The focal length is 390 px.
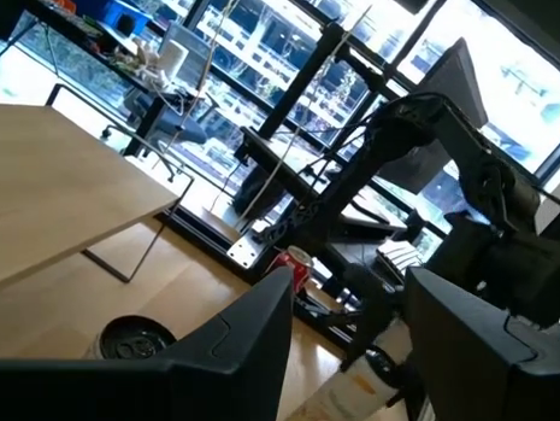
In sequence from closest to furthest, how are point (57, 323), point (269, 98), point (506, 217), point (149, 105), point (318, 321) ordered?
point (506, 217), point (57, 323), point (318, 321), point (149, 105), point (269, 98)

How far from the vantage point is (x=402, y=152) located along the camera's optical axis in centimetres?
62.7

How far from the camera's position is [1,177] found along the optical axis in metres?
0.338

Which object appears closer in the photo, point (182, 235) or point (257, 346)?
point (257, 346)

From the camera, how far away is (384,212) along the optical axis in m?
1.375

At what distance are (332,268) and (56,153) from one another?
69.9cm

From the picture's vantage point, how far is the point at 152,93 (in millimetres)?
1998

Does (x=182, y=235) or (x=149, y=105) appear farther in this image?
(x=149, y=105)

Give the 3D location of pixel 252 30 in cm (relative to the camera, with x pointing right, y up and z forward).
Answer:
(-23.0, 153.0, 335.8)

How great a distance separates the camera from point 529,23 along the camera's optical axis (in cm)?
304.5

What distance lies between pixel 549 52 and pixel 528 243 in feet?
11.953

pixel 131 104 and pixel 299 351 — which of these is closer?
pixel 299 351

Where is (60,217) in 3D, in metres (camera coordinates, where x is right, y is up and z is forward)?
(-0.182, -0.006, 0.340)

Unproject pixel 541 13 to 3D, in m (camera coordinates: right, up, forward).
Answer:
(2.136, 1.608, 3.007)

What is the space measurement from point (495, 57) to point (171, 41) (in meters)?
2.708

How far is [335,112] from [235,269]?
2837 millimetres

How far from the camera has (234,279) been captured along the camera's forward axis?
719 millimetres

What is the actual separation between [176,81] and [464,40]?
5.788ft

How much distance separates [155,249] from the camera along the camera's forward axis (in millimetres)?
659

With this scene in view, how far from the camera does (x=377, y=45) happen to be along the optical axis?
11.243 ft

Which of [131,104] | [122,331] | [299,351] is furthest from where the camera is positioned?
[131,104]

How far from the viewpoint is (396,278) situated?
1055 millimetres

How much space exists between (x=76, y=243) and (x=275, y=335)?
0.293m
